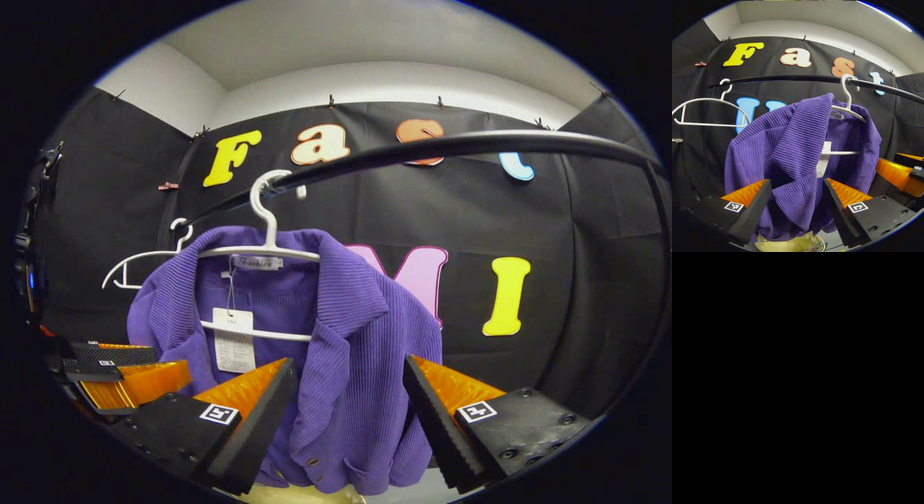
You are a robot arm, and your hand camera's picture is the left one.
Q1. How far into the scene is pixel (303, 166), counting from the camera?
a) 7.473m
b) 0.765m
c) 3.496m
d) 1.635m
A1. b

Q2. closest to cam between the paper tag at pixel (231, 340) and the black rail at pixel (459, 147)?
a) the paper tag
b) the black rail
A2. b

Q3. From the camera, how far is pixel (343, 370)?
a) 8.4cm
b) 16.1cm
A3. b

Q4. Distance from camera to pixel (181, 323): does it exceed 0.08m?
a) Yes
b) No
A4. a

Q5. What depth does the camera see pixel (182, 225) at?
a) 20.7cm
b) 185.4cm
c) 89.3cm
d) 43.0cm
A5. d

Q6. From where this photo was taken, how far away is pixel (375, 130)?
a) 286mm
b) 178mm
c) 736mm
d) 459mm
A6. c

